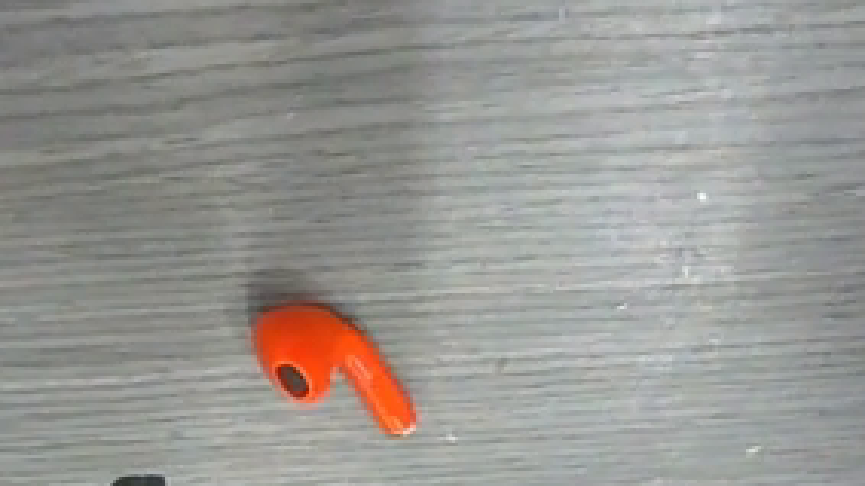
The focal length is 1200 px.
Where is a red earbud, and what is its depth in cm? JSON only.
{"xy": [304, 343], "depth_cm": 18.3}
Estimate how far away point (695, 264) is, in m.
0.19
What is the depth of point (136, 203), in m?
0.18
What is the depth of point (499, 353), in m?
0.20
